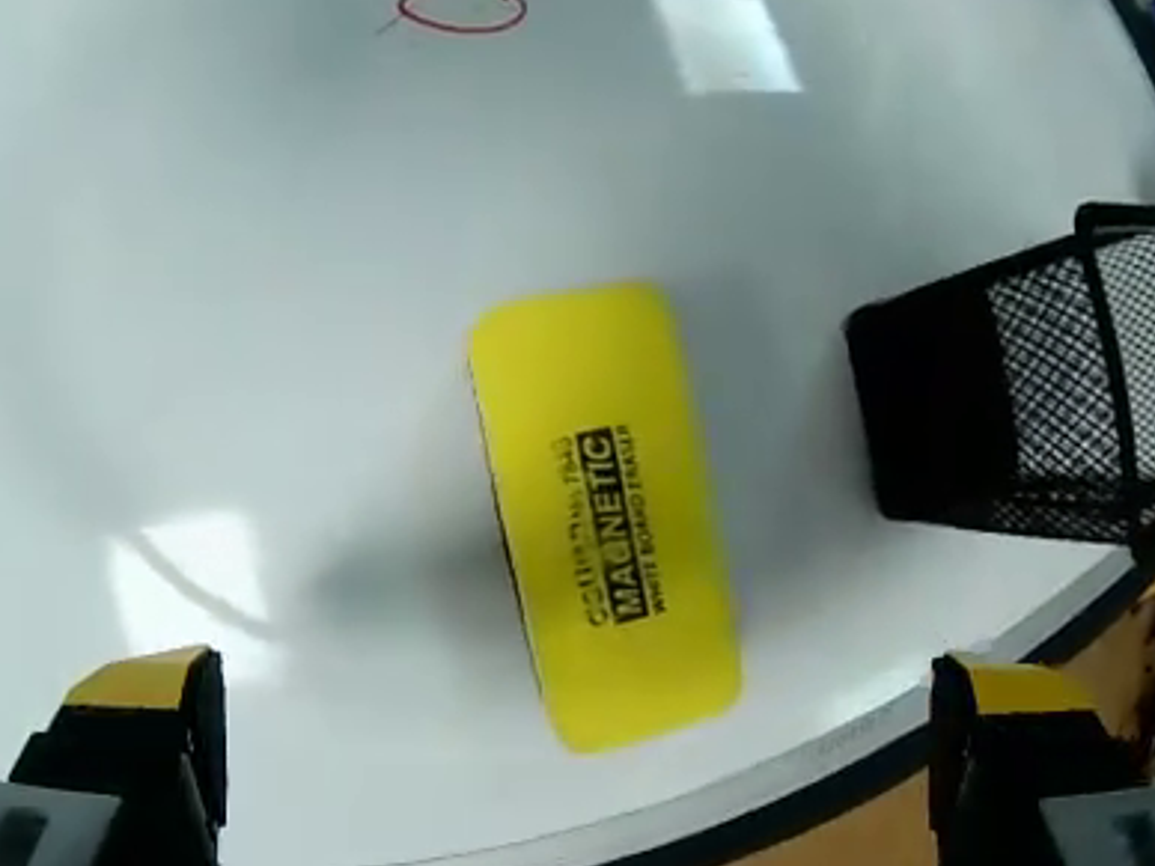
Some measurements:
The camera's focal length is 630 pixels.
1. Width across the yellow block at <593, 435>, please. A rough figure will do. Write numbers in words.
Forty-nine millimetres.
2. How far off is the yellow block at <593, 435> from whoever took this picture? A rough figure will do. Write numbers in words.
One hundred forty-three millimetres.
